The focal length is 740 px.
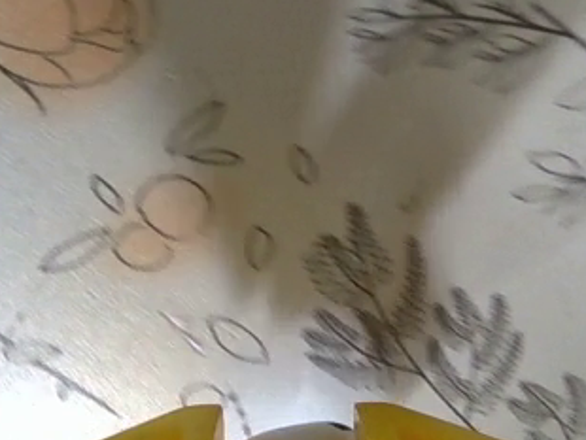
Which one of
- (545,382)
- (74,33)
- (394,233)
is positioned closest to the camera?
(74,33)

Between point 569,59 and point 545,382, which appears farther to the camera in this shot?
point 545,382

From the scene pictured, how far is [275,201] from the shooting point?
0.085 meters

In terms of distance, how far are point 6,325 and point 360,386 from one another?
4.9 centimetres

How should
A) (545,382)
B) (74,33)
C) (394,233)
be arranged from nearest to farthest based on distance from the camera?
(74,33) < (394,233) < (545,382)

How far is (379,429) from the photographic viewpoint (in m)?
0.083

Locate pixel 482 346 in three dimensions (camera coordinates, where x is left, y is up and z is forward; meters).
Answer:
(-0.028, -0.018, 0.109)

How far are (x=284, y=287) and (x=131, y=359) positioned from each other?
0.021 m

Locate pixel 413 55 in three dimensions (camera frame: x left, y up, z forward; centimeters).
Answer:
(-1.3, 1.8, 7.8)

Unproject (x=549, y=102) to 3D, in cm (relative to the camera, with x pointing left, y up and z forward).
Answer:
(-3.0, 1.4, 8.6)

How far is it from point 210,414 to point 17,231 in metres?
0.031

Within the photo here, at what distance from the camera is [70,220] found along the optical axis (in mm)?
80

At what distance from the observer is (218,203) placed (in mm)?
83

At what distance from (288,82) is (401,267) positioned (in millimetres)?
32

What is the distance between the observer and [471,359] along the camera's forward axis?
11.1 cm

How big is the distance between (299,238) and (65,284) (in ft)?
0.090

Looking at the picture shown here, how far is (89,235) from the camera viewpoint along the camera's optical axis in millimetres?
81

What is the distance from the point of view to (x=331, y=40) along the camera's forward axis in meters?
0.074

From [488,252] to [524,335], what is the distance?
0.064 feet

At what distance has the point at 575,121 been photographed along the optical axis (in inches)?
3.49

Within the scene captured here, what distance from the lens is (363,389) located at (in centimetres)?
10.9

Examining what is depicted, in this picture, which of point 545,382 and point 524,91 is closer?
point 524,91
